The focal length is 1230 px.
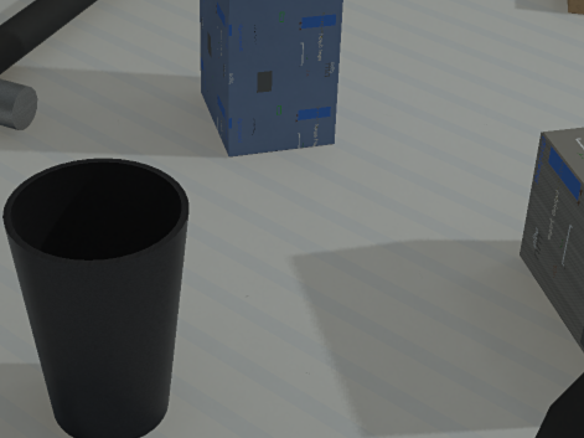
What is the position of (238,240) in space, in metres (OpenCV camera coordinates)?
(-0.028, 0.011, 0.653)

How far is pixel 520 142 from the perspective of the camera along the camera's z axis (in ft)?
2.434

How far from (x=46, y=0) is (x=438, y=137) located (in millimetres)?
281

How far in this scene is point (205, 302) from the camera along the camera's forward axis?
24.03 inches

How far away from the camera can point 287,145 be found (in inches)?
28.49

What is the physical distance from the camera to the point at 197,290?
0.617 metres

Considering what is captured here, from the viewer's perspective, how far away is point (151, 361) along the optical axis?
0.508 metres

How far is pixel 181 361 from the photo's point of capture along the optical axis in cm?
57.5

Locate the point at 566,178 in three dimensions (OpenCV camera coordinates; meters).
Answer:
(0.130, -0.019, 0.583)

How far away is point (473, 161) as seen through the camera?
722 millimetres

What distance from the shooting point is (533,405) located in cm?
55.9

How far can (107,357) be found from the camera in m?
0.494

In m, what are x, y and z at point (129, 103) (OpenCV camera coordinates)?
(-0.101, -0.072, 0.764)
